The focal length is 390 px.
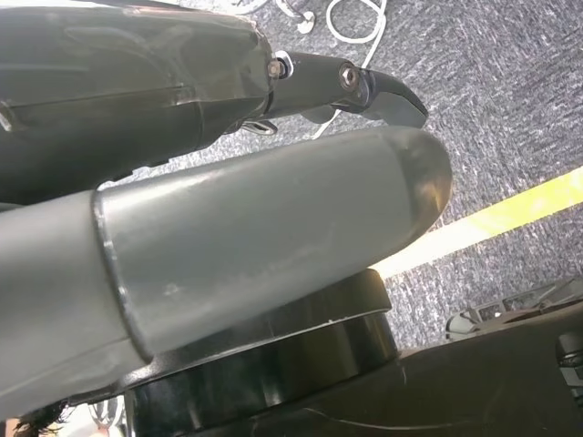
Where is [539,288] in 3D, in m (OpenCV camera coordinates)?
(0.347, 0.098, 0.523)

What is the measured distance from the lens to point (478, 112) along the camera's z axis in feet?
1.975

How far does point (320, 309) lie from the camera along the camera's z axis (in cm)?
13.1

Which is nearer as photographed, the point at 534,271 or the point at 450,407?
the point at 450,407

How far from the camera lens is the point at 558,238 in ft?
1.696

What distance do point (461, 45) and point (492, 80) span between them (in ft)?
0.288

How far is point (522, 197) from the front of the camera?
21.69 inches

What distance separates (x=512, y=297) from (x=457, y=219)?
5.60 inches

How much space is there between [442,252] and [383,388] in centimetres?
55.1

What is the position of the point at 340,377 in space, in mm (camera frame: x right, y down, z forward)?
(16, 52, 127)

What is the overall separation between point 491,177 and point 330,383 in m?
0.556

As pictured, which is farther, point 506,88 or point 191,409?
point 506,88

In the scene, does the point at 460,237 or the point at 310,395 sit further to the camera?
the point at 460,237

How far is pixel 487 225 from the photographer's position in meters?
0.582

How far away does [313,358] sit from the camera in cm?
12.6

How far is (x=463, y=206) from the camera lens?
61.0 centimetres

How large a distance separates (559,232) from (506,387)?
18.98 inches

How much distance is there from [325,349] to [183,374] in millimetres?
45

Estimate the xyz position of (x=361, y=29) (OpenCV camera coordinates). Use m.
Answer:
(0.138, -0.373, 0.767)

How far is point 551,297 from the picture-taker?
50.9cm

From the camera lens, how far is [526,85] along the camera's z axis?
0.555 metres
